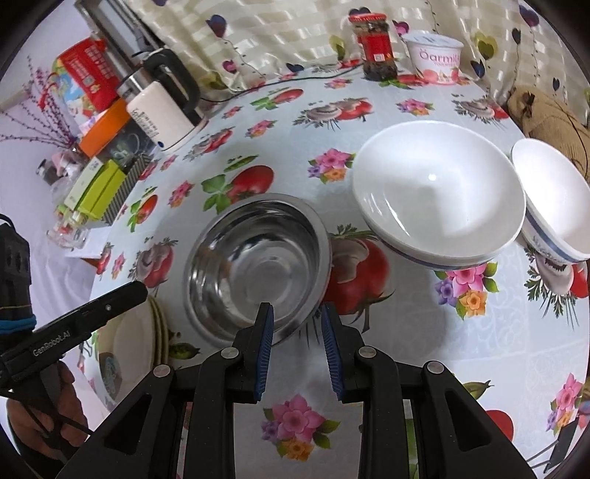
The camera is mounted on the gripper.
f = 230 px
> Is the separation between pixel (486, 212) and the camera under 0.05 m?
No
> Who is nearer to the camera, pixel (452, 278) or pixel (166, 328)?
Pixel (452, 278)
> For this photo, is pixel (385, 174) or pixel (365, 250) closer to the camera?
Pixel (385, 174)
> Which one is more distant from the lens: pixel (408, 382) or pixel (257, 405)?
Pixel (257, 405)
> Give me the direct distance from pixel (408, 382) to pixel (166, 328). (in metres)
0.224 m
